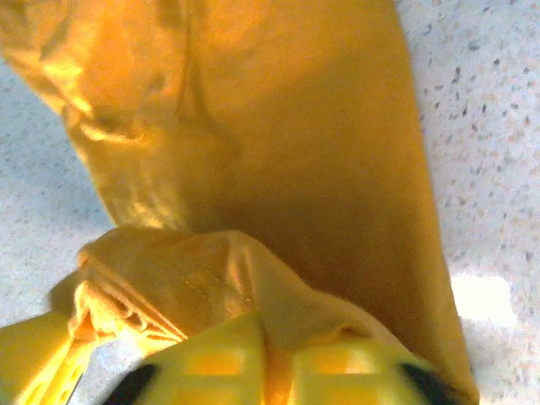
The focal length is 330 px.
> how far to strafe and how far to raise or lower to aim at the orange t-shirt located at (295, 152)
Right 1.0 centimeters and up 2.5 centimeters.
> Give the along-axis distance from the fingertip plane to the orange t-shirt located at (295, 152).
8.5 centimeters.
